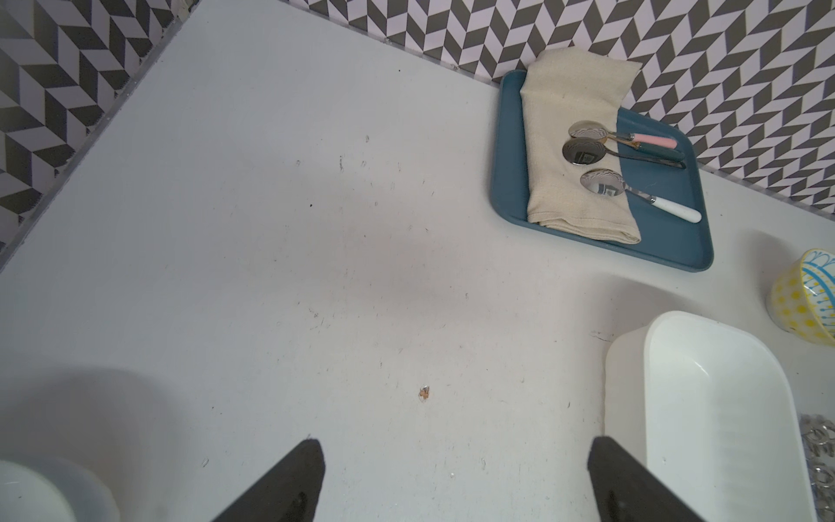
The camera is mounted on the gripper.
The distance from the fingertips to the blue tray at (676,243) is 45 cm.
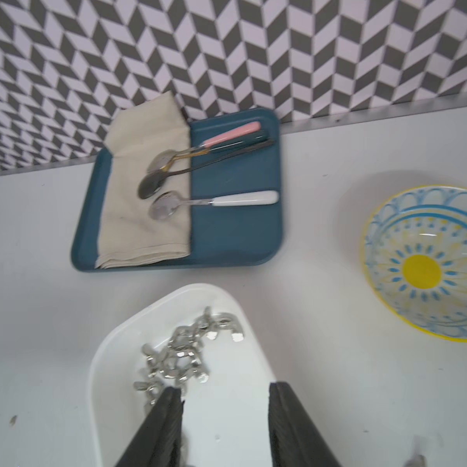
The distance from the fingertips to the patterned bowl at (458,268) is 27 cm.
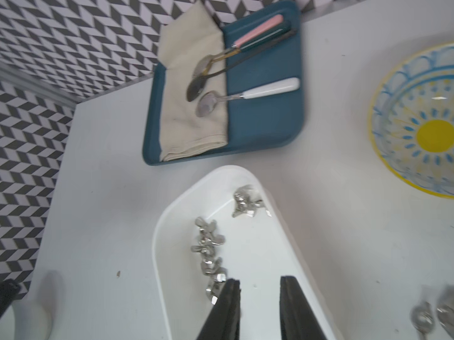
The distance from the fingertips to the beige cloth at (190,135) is 25 cm.
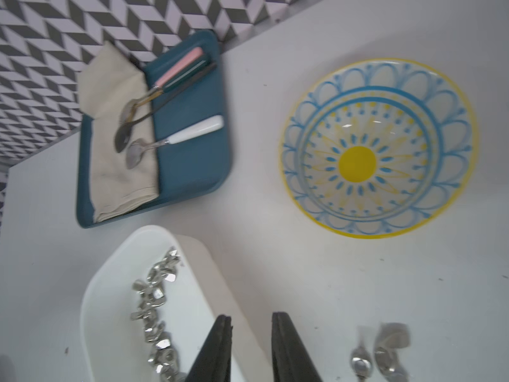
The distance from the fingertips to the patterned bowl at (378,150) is 17 cm.
